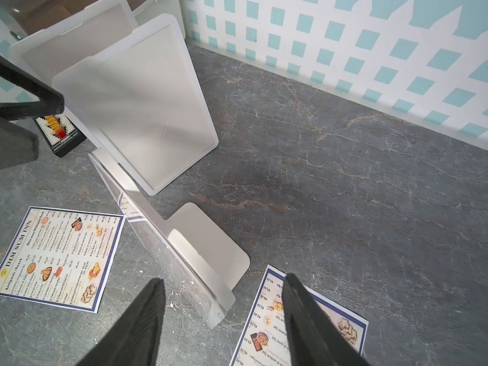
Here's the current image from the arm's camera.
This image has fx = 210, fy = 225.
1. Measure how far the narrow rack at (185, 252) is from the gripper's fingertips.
I estimate 53 millimeters.
